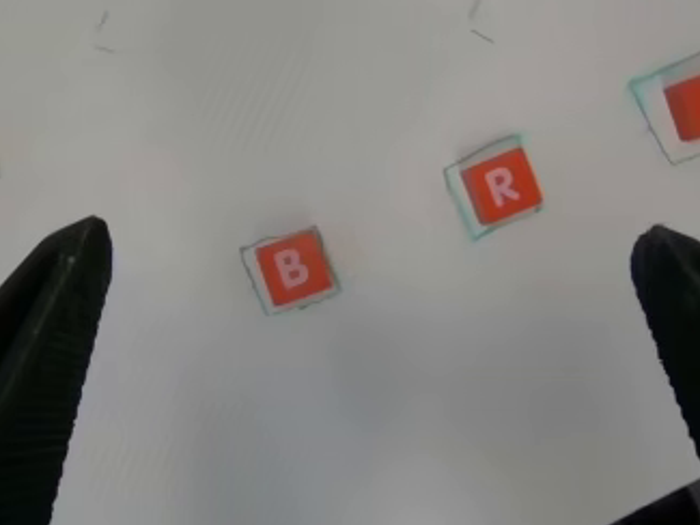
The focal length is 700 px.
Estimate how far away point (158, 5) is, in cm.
33.8
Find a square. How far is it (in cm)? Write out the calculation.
Pixel: (289, 270)
Edges: (277, 237), (302, 306)
Apparent span = sqrt((302 - 277)^2 + (306 - 237)^2) = 73 px
True span ≈ 3.5 cm
Depth = focal length * true span / apparent span = 700 * 3.5 / 73 = 33.6 cm
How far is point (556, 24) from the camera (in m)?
0.35
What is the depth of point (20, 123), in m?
0.34
